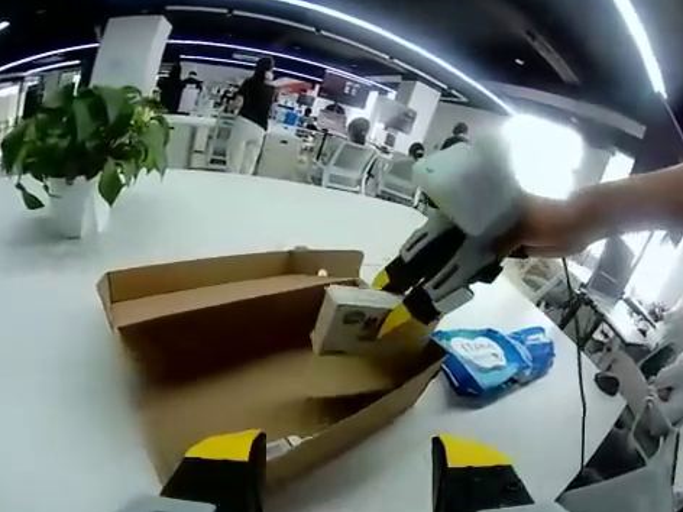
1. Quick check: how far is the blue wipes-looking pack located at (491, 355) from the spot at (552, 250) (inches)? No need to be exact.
approx 9 inches
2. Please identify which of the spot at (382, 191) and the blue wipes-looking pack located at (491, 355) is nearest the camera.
The blue wipes-looking pack located at (491, 355) is nearer.
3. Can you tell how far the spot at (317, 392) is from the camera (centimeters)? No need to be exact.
Its depth is about 31 centimeters.
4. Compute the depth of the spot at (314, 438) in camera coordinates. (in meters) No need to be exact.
Approximately 0.19 meters.
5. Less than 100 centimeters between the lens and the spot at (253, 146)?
no
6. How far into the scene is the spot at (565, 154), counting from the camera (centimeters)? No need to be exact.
Somewhere near 351 centimeters.
